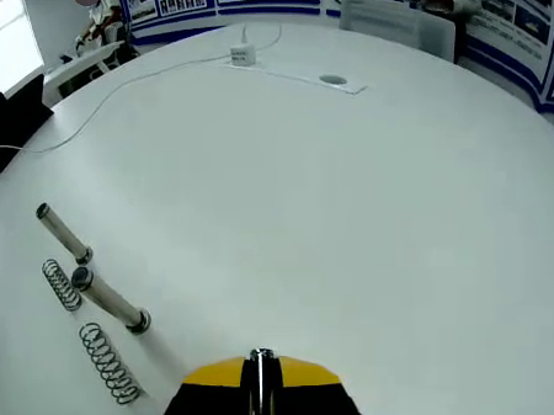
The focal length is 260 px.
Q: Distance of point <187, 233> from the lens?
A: Approx. 17.0 centimeters.
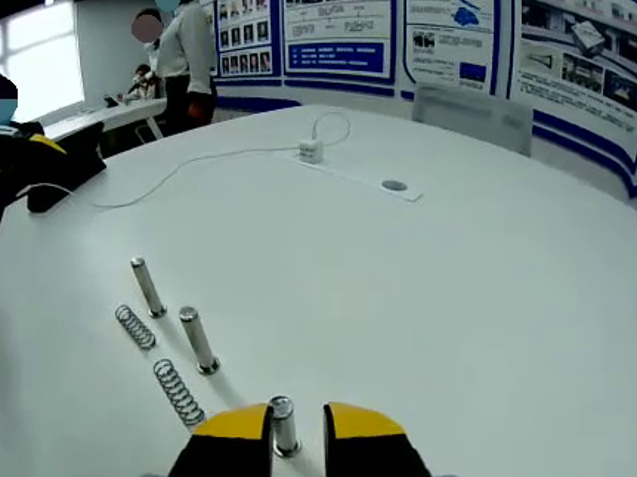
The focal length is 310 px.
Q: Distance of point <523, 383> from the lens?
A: Approx. 18.2 centimeters.
